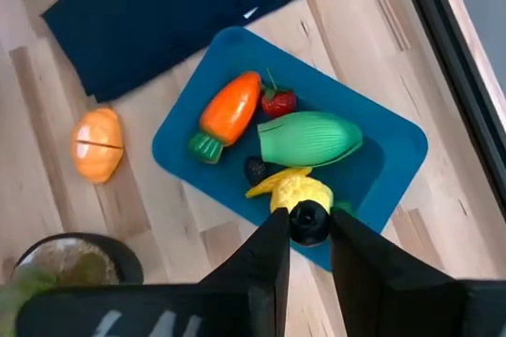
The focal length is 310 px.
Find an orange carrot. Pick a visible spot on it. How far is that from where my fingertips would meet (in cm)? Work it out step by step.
Where the fingertips would meet: pixel (312, 220), depth ≈ 10.9 cm
Orange carrot: pixel (226, 117), depth ≈ 26.4 cm
Forward = object depth - fingertip depth = 26.4 - 10.9 = 15.5 cm
Right of the fingertips ≈ -6.0 cm
Down from the fingertips ≈ -6.3 cm
Distance = √(forward² + right² + down²) = √(15.5² + (-6.0)² + (-6.3)²) = 17.8 cm
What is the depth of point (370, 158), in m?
0.29
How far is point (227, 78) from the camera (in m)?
0.28
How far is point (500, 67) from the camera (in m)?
1.07
